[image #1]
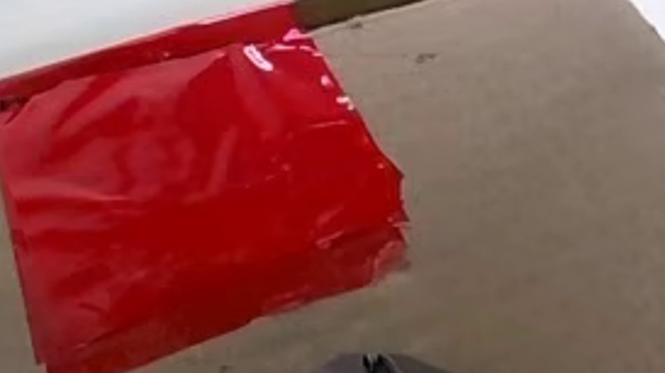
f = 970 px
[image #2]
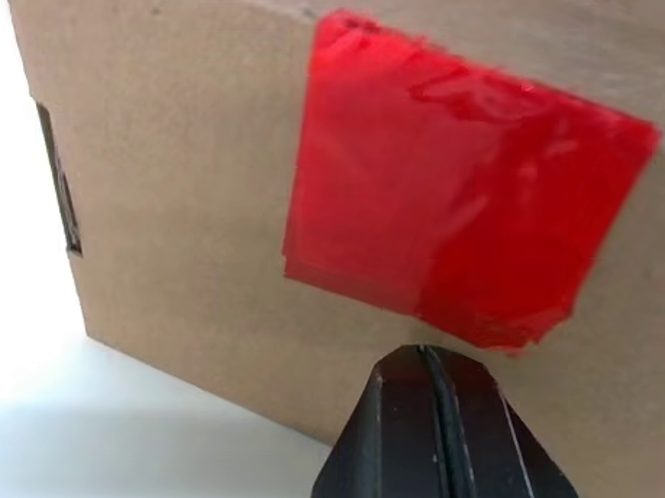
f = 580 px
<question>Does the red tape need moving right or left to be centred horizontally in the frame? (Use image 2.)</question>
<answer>left</answer>
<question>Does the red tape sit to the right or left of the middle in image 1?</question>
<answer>left</answer>
